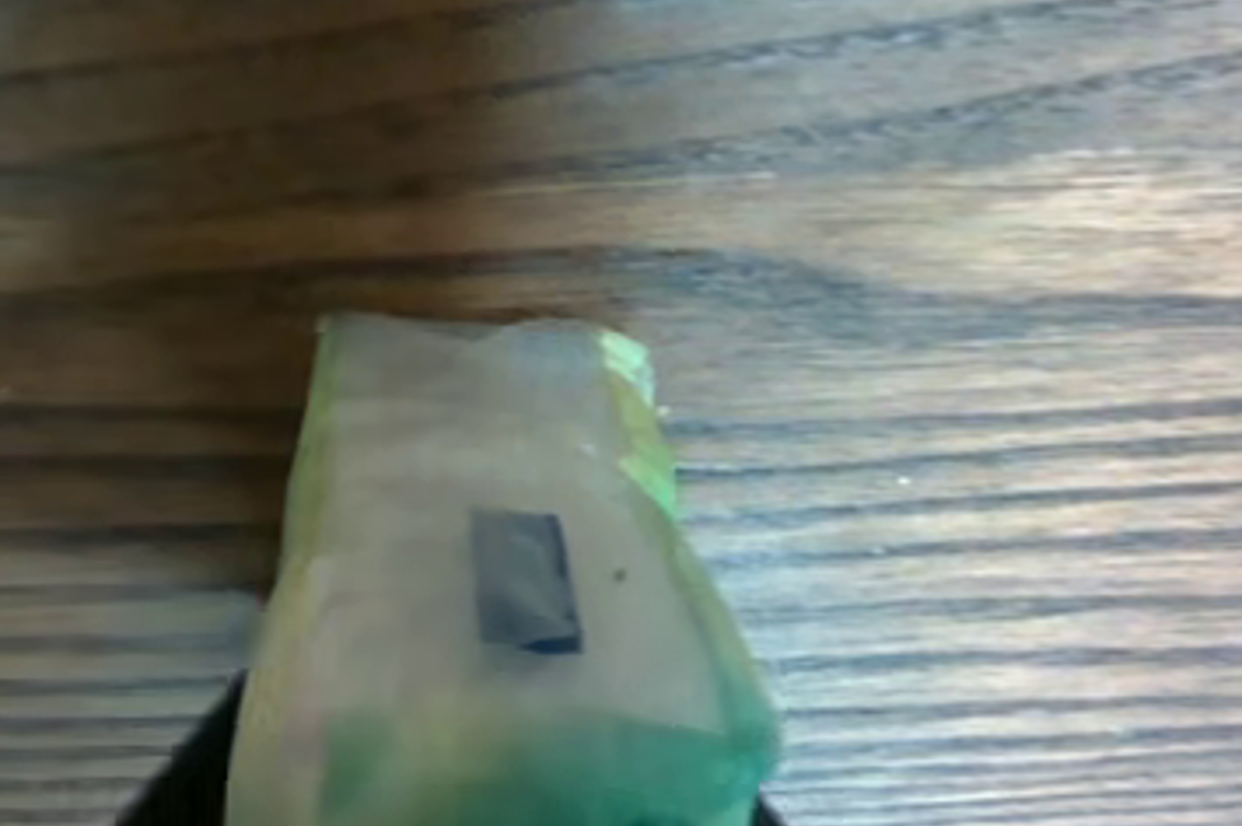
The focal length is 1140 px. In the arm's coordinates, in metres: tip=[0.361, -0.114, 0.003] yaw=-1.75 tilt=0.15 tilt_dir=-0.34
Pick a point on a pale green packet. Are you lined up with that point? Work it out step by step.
Pale green packet: at (505, 642)
Going straight down, the gripper lands at: (441, 621)
Offset right in the image ~ 0.003 m
Offset up in the image ~ 0.025 m
Image right, in the arm's axes = (cos(yaw), sin(yaw)) = (cos(-1.75), sin(-1.75)) = (-0.178, -0.984)
Image up, in the arm's axes = (-sin(yaw), cos(yaw)) = (0.984, -0.178)
Move = offset right * image right + offset up * image up = 0.003 * (-0.178, -0.984) + 0.025 * (0.984, -0.178) = (0.024, -0.007) m
Goal = tip + move = (0.361, -0.114) + (0.024, -0.007) = (0.385, -0.121) m
Length of the move = sqrt(0.024**2 + (-0.007)**2) = 0.025 m
Lined up (within 0.02 m)? 0.025 >= 0.02, so no
